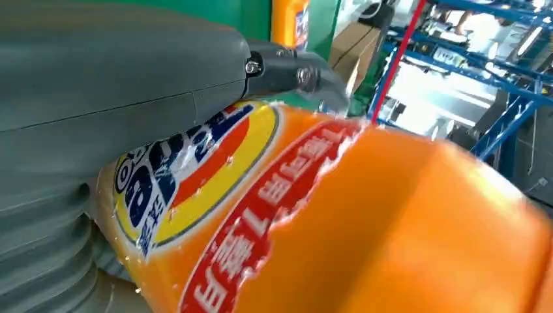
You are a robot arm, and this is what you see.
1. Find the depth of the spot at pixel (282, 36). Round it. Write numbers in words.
Twenty-one inches.
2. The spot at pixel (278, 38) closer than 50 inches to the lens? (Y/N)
Y.
